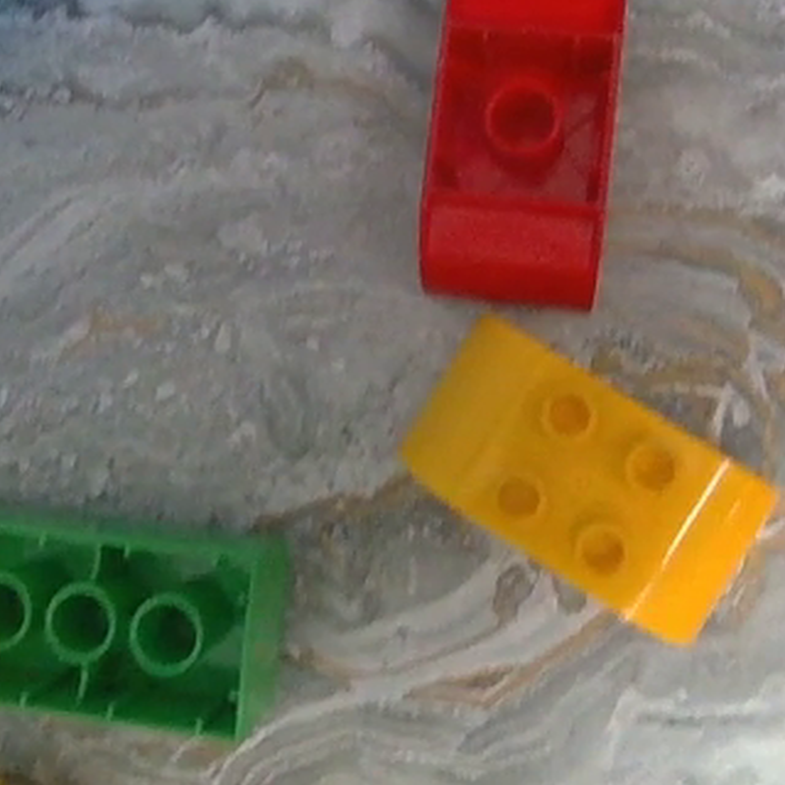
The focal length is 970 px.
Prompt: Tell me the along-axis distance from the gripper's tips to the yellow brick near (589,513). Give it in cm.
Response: Looks like 5.8 centimeters.

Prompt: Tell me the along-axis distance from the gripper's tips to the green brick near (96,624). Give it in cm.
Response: Looks like 5.8 centimeters.

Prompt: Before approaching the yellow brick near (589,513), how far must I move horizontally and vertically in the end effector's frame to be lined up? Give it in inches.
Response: Go 1.0 inches right and 1.4 inches down.

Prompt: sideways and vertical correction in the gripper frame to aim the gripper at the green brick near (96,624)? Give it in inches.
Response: You'd move 2.4 inches left and 2.4 inches down.

